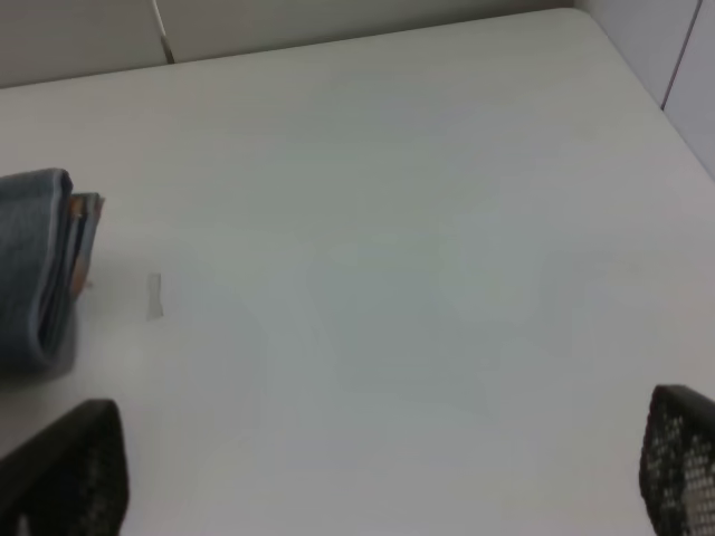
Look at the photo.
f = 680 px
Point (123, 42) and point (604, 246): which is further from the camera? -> Point (123, 42) is more distant.
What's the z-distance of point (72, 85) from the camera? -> 648 millimetres or so.
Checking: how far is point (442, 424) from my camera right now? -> About 404 millimetres.
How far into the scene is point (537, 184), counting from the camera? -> Estimated at 534 millimetres.
